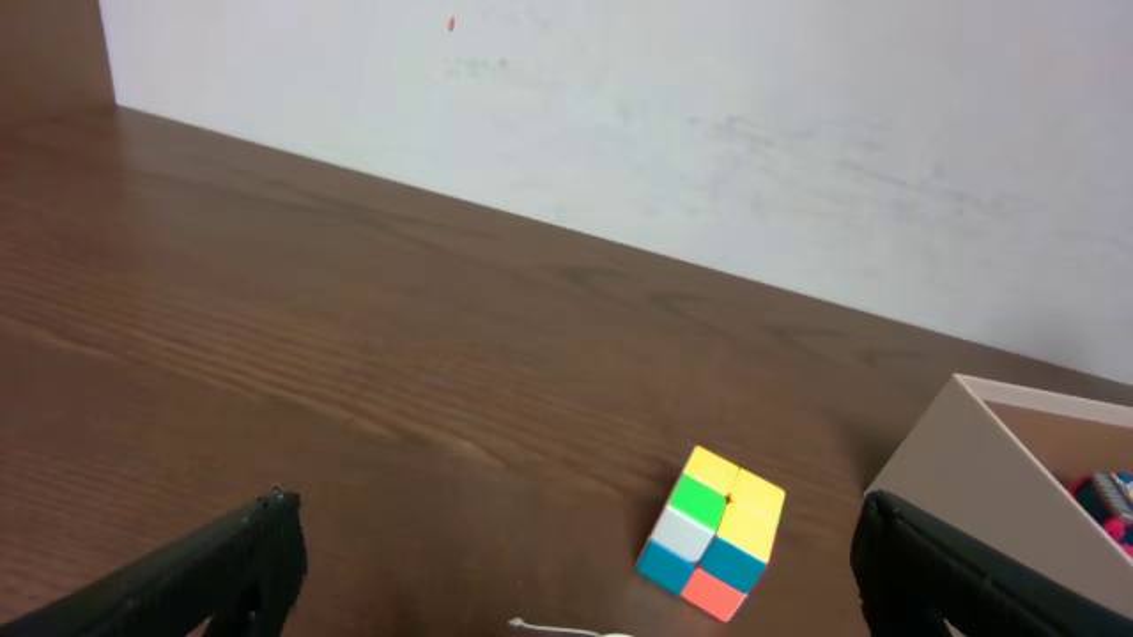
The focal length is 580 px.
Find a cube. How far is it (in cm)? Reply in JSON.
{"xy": [705, 554], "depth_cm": 26.0}
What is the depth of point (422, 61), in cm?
56.2
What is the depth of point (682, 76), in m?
0.53
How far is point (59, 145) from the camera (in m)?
0.51
